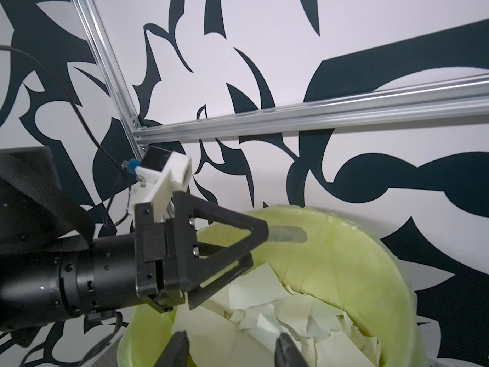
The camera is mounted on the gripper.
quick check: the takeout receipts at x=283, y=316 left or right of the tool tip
Right
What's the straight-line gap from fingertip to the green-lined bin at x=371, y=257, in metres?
0.224 metres
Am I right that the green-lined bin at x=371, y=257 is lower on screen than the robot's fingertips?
No
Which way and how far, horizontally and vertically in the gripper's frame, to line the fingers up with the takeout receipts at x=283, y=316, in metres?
0.060 metres to the right and 0.185 metres down
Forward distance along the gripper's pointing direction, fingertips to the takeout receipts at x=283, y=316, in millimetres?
169 millimetres
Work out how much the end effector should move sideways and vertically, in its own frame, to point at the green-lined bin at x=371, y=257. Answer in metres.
0.146 metres to the right and 0.076 metres down
